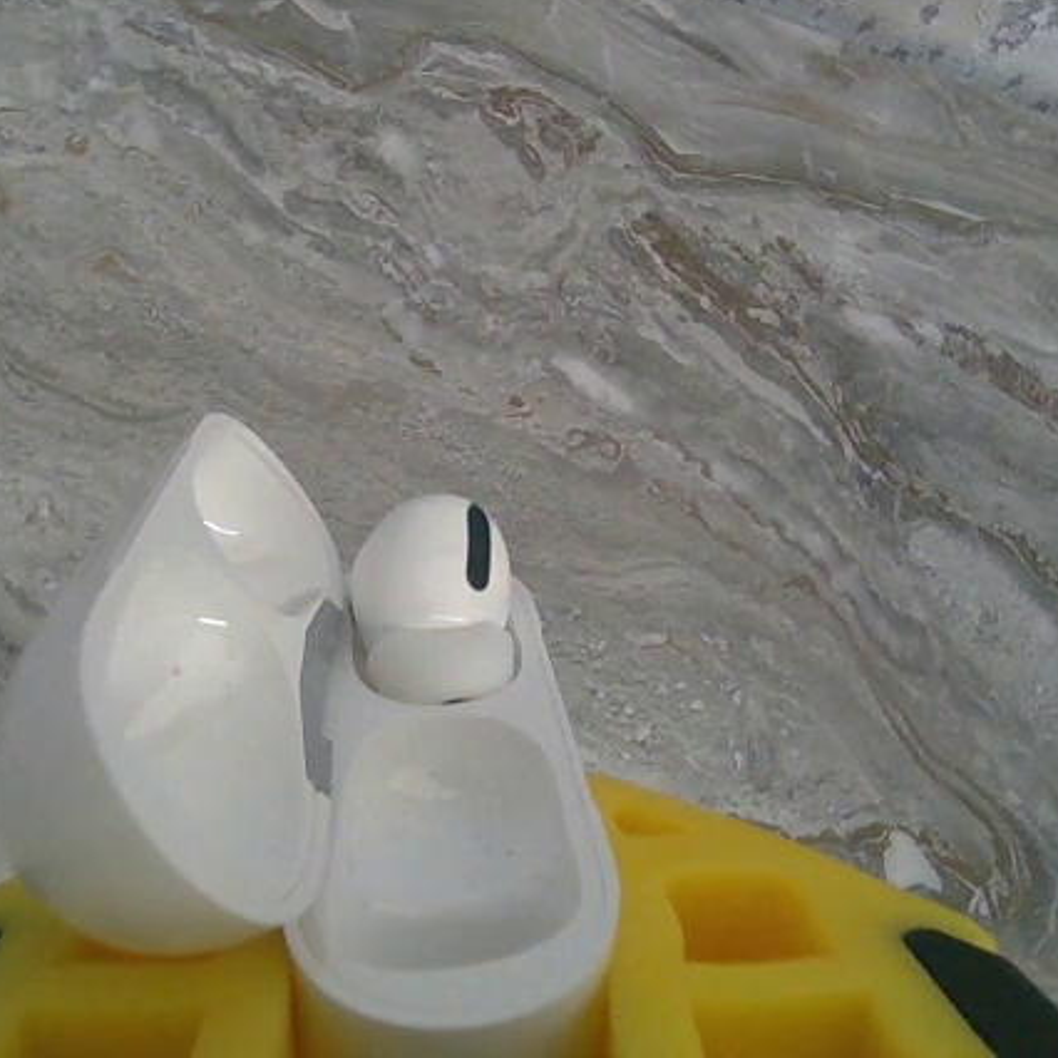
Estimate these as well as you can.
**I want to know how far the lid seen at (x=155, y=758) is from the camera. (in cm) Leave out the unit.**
5.8

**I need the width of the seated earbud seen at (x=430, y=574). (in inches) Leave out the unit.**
0.5

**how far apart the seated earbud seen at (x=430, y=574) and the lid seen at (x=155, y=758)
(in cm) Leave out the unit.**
3.1

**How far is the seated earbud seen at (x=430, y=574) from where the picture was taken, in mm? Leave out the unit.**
83

